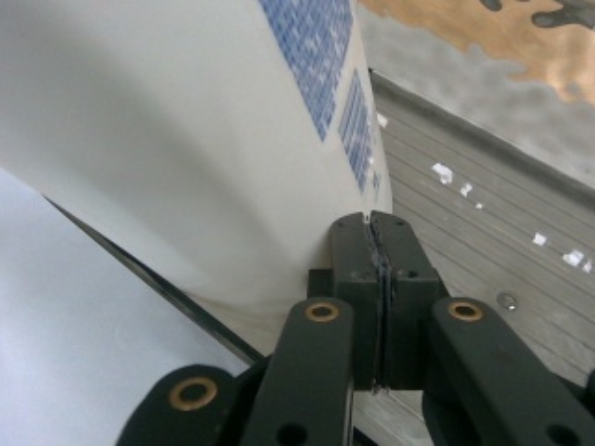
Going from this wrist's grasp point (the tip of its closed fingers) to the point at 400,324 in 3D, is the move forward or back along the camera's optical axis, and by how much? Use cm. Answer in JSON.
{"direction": "back", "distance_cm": 3.5}

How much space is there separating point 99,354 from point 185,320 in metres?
0.035

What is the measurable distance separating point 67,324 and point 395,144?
0.542ft

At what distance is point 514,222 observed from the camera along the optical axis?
17.3 centimetres

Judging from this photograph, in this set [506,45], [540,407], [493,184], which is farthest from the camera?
[493,184]

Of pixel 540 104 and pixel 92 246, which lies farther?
pixel 92 246

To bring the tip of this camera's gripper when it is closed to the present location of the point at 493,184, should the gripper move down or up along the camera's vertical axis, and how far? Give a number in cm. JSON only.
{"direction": "up", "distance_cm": 2.4}

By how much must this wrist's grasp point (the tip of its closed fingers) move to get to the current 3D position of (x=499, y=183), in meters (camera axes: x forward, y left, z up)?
(0.071, -0.076, 0.025)

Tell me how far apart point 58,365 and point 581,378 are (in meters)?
0.201

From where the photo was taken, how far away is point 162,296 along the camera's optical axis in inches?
6.77

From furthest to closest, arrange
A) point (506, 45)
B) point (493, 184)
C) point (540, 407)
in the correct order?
1. point (493, 184)
2. point (506, 45)
3. point (540, 407)

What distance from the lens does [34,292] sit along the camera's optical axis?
0.591 ft

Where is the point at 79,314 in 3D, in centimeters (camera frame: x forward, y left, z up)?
(17.4, 8.9, -3.8)

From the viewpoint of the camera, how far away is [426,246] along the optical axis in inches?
6.78

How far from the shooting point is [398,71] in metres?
0.209

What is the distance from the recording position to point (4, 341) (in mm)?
172

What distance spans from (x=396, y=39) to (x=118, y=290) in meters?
0.171

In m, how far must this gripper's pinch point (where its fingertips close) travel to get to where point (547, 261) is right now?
0.103

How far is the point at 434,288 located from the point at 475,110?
14.7 centimetres

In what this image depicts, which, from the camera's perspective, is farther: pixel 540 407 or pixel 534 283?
pixel 534 283

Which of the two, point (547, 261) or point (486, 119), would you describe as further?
point (486, 119)

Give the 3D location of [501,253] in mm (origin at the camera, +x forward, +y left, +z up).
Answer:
(167, -88, -13)

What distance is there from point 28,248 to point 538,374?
20.5 cm

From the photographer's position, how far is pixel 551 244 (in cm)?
16.7

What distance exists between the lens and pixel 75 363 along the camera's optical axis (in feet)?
0.542

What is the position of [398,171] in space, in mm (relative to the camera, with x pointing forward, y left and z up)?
(190, -49, 24)

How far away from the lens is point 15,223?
0.643 feet
